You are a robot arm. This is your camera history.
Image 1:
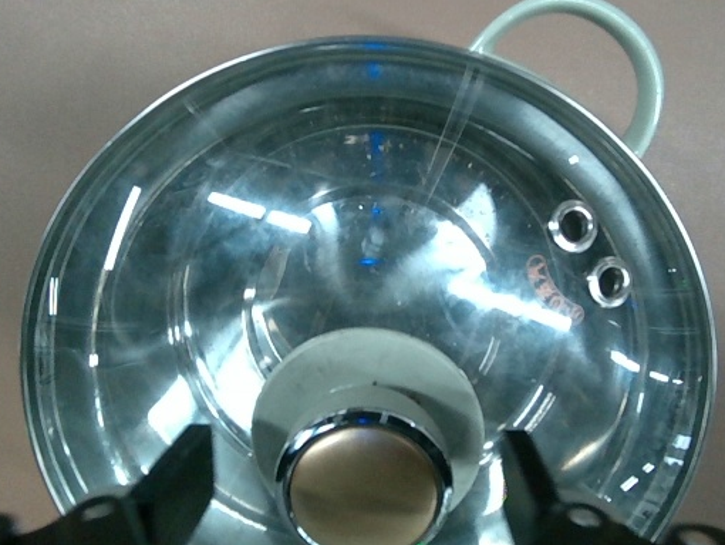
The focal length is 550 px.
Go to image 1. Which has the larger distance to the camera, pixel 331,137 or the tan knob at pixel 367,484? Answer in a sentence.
Given pixel 331,137 and the tan knob at pixel 367,484, the farther one from the lens is pixel 331,137.
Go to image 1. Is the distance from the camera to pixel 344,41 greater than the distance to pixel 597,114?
No.
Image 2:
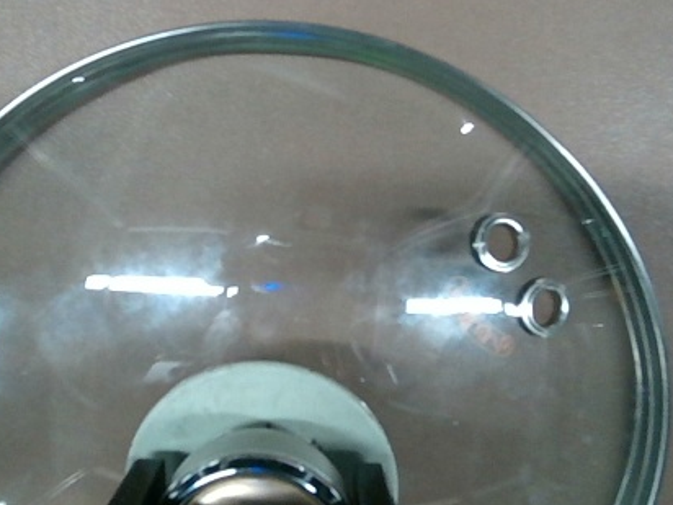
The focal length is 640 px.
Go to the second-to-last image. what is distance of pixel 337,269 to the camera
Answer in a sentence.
Pixel 337,269 has a depth from the camera of 8.4 inches.
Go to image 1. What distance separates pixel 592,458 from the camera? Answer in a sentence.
Relative to the camera, pixel 592,458 sits at a depth of 7.8 inches.
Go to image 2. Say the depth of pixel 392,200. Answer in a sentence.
The camera is separated from pixel 392,200 by 7.4 inches.
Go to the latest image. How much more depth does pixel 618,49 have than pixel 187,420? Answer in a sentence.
The difference in camera distance, pixel 618,49 minus pixel 187,420, is 1.3 inches.
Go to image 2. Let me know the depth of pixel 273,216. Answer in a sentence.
Looking through the camera, pixel 273,216 is about 7.3 inches away.
